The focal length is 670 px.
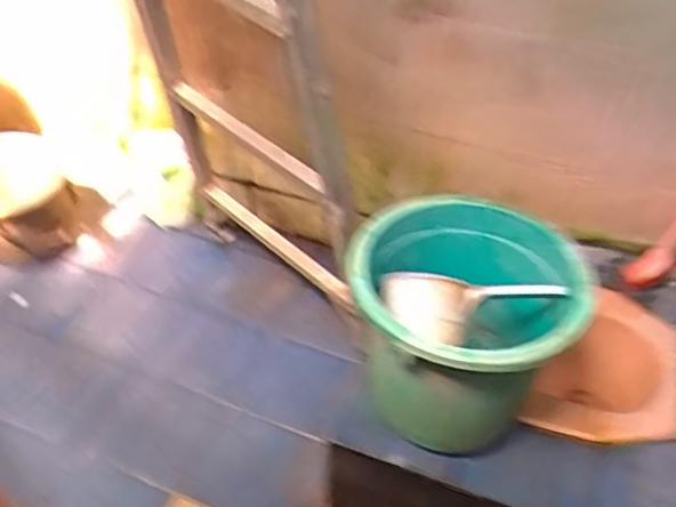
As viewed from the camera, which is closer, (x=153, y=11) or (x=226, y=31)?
(x=153, y=11)

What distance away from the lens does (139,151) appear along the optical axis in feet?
5.469

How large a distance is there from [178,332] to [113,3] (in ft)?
2.559

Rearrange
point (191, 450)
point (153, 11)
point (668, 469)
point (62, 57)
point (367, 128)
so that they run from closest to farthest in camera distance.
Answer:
point (668, 469), point (153, 11), point (191, 450), point (367, 128), point (62, 57)

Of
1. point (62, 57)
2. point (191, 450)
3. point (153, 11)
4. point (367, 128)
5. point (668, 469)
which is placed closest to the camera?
point (668, 469)

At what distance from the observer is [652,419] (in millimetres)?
1124

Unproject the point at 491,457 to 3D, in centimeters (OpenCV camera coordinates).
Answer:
(24.3, 32.3, 106.0)

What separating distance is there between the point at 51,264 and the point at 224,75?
627mm

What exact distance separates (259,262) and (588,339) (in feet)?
2.579

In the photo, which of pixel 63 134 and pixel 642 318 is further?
pixel 63 134

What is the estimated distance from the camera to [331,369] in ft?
4.696

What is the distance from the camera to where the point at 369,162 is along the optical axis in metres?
1.522

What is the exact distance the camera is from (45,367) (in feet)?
4.652

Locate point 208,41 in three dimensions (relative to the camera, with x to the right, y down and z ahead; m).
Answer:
(-0.285, -0.466, 1.472)

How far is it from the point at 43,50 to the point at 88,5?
20.7 cm

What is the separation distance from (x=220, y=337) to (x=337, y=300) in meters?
0.315

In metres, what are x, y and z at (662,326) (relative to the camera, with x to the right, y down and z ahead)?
(0.620, 0.138, 1.277)

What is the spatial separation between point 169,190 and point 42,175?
348mm

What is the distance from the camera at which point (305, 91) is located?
934mm

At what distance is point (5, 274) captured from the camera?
1571 mm

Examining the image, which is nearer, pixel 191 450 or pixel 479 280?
pixel 479 280

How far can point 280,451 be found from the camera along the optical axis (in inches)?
51.54

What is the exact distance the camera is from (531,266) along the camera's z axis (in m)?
1.042
